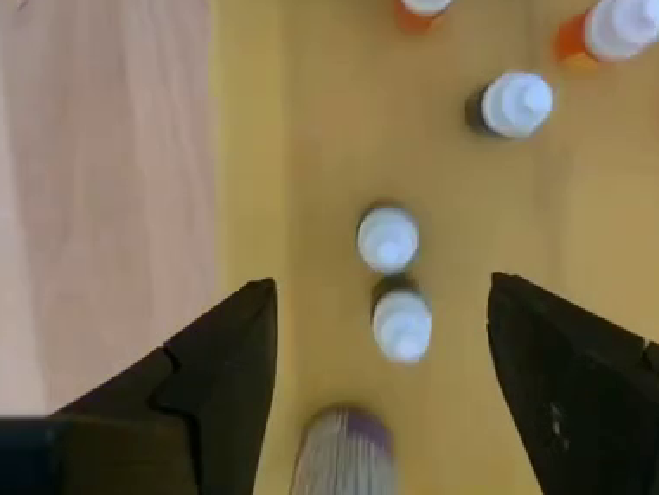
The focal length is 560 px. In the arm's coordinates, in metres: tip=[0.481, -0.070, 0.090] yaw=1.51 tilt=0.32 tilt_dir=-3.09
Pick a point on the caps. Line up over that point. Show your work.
Caps: pixel (386, 241)
Going straight down, the gripper lands at: (370, 255)
Gap right in the picture ≈ 0.005 m
Gap up in the picture ≈ 0.003 m
Picture right, in the arm's axes = (cos(yaw), sin(yaw)) = (cos(1.51), sin(1.51)) = (0.061, 0.998)
Picture up, in the arm's axes = (-sin(yaw), cos(yaw)) = (-0.998, 0.061)
Move = gap right × picture right + gap up × picture up = 0.005 × (0.061, 0.998) + 0.003 × (-0.998, 0.061) = (-0.003, 0.005) m
New position = tip + move = (0.481, -0.070) + (-0.003, 0.005) = (0.478, -0.065) m
Distance to move = √((-0.003)² + 0.005²) = 0.006 m
Lined up before moving (within 0.02 m)? 0.006 < 0.02, so yes
